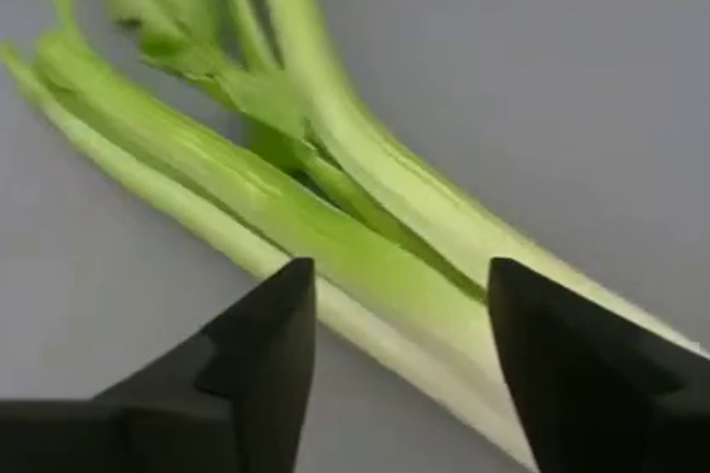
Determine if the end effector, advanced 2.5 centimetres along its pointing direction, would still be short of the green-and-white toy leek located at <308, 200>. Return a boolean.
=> true
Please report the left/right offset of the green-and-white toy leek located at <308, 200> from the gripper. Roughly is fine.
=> left: 2 centimetres
